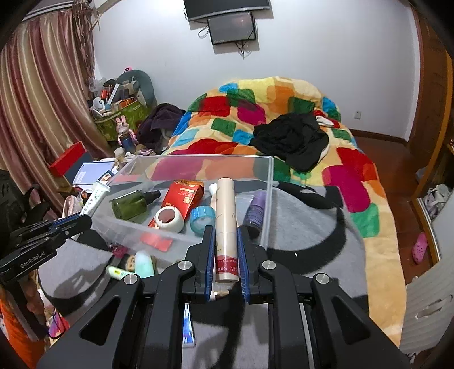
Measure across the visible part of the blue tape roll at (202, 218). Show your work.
Actual size ~ 4.1 cm
Edge pixels: (191, 230), (212, 208)
Size in pixels = sqrt((212 - 191)**2 + (230 - 208)**2) = 30 px
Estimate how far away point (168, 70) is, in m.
1.44
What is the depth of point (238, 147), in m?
0.55
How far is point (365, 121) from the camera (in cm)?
135.9
